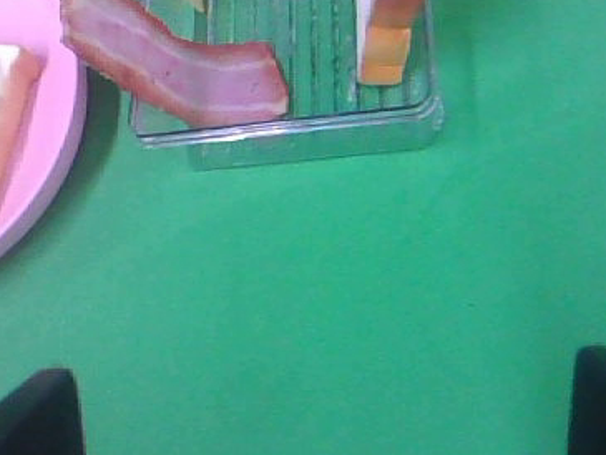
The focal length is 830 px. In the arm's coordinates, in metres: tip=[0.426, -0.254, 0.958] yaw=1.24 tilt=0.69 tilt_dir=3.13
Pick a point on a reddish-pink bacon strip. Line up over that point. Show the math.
Reddish-pink bacon strip: at (210, 85)
Where the gripper would land: (439, 434)
Offset right in the picture ≈ -0.096 m
Offset up in the picture ≈ 0.153 m
Picture right, in the arm's axes = (cos(yaw), sin(yaw)) = (cos(1.24), sin(1.24)) = (0.325, 0.946)
Picture up, in the arm's axes = (-sin(yaw), cos(yaw)) = (-0.946, 0.325)
Move = offset right × picture right + offset up × picture up = -0.096 × (0.325, 0.946) + 0.153 × (-0.946, 0.325) = (-0.176, -0.041) m
Target = tip + move = (0.426, -0.254) + (-0.176, -0.041) = (0.250, -0.295) m
Distance to move = √((-0.176)² + (-0.041)²) = 0.181 m
Already lined up (within 0.02 m)? 0.181 ≥ 0.02, so no
